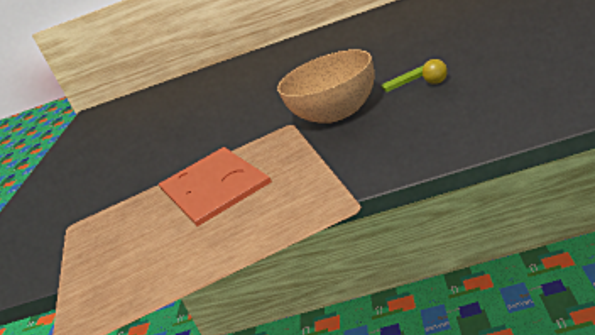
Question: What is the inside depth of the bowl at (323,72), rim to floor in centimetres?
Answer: 7.2cm.

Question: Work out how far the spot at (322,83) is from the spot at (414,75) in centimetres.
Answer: 17.6cm.

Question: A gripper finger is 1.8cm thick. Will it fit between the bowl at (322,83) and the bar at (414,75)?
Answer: Yes.

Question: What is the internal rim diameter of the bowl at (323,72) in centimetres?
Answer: 16.8cm.

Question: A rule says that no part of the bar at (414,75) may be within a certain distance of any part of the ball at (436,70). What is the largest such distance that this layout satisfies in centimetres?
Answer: 3.6cm.

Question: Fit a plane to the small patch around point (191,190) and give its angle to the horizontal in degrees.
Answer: 0°.

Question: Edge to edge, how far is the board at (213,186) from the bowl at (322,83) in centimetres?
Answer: 12.1cm.

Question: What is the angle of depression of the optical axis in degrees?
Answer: 26°.

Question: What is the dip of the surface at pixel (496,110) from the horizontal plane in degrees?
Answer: 0°.

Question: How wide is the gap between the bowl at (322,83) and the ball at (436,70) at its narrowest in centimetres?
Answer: 8.3cm.

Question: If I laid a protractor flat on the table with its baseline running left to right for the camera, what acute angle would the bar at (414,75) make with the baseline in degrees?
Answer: 16°.

